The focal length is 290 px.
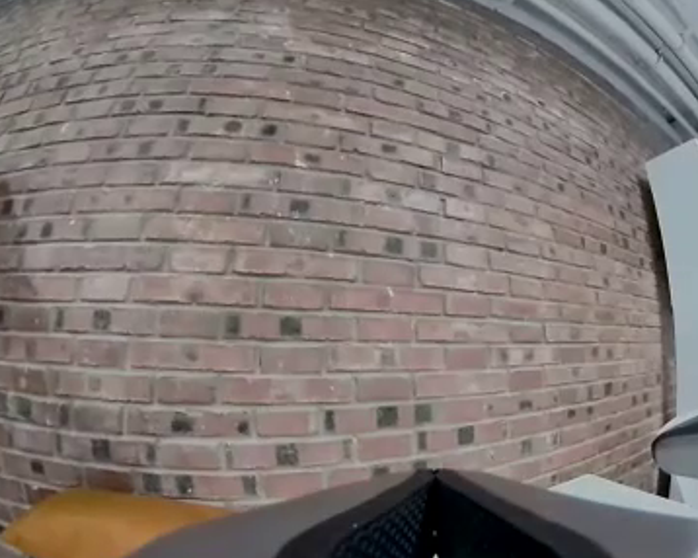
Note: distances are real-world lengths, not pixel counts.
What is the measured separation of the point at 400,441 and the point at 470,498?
1.737ft

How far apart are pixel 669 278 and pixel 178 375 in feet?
5.180

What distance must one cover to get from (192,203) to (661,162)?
5.454 feet

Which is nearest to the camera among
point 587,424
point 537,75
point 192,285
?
point 192,285

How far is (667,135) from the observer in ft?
4.017

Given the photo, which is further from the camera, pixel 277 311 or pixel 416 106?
pixel 416 106

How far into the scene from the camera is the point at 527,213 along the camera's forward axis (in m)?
0.723

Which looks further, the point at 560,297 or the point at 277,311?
the point at 560,297

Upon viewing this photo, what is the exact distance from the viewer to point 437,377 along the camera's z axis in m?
0.570

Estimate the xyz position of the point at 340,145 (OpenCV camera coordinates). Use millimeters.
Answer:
(-29, -302, 671)

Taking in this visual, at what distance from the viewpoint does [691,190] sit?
0.656m

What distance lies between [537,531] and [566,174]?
110.2 cm

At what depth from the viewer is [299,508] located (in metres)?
0.073

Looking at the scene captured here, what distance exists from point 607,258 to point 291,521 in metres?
1.129

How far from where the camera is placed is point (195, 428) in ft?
1.602

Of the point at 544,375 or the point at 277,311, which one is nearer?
the point at 277,311

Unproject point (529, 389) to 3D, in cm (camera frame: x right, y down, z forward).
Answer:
(43.6, 26.8, 59.4)

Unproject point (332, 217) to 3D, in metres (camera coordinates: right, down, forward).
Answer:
(-0.035, -0.126, 0.622)

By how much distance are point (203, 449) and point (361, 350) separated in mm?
347

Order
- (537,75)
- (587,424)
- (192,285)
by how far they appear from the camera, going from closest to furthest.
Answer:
(192,285) → (587,424) → (537,75)

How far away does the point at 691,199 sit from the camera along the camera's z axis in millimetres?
656

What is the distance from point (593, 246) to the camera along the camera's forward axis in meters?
0.752

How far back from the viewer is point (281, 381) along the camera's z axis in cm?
52.9
